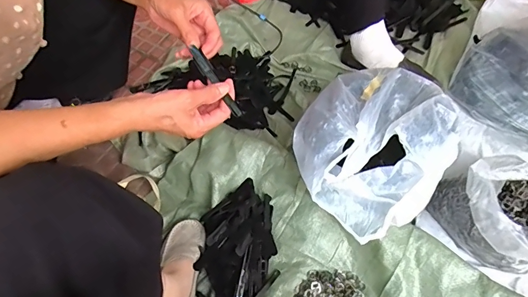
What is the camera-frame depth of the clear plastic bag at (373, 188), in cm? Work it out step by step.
Opposite edges: (434, 83), (321, 208)
Real span across the line of sight ≈ 32.2 cm
Span in pixels = √((434 - 321)² + (208 - 83)²) = 169 px
Focal length ≈ 370 px
Depth = focal length × real span / span in pixels = 370 × 32.2 / 169 = 70.5 cm
